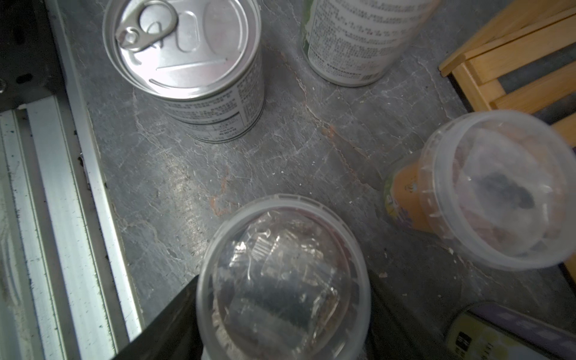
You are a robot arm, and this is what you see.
gripper to the tin at pixel (183, 48): go left or go right? Answer: left
What's the approach-axis offset to the tin at pixel (183, 48) from the fingertips? Report lengths in mm. Digits only. Answer: 52
